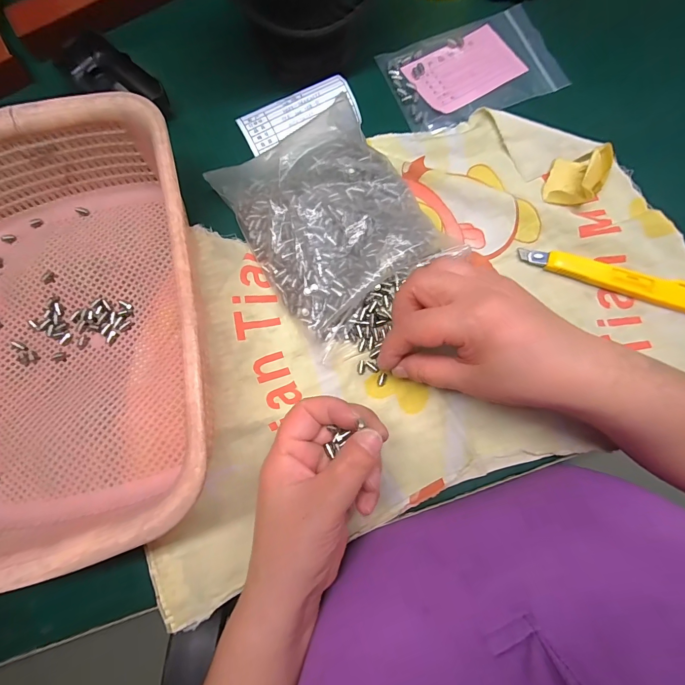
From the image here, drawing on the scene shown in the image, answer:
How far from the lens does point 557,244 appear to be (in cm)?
29.2

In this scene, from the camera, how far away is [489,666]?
159 millimetres

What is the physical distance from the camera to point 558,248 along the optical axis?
29.2cm

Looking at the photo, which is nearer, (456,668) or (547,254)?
(456,668)

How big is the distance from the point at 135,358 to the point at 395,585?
0.24 m

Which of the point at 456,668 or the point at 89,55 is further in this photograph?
the point at 89,55

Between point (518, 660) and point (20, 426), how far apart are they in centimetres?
34.4

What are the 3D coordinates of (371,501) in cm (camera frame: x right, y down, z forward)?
(1.7, 9.2, 21.0)

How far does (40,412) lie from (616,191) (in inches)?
19.21

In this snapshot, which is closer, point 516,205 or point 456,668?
point 456,668

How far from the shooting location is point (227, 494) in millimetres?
260

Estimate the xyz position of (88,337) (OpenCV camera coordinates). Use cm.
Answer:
(-20.2, -0.4, 29.0)

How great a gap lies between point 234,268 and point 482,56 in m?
0.31

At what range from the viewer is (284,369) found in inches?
10.99

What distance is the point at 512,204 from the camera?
0.29m

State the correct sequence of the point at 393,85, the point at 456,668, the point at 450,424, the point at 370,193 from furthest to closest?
the point at 393,85, the point at 370,193, the point at 450,424, the point at 456,668

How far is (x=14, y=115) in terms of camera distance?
25.4 cm

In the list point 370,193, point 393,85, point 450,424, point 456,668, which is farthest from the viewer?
point 393,85

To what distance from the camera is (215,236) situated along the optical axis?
0.30 m

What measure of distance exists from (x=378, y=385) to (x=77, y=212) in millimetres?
293

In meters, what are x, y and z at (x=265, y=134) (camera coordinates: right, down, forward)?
(-0.067, -0.181, 0.316)

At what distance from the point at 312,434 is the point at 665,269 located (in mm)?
301

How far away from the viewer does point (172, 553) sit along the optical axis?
0.815 feet
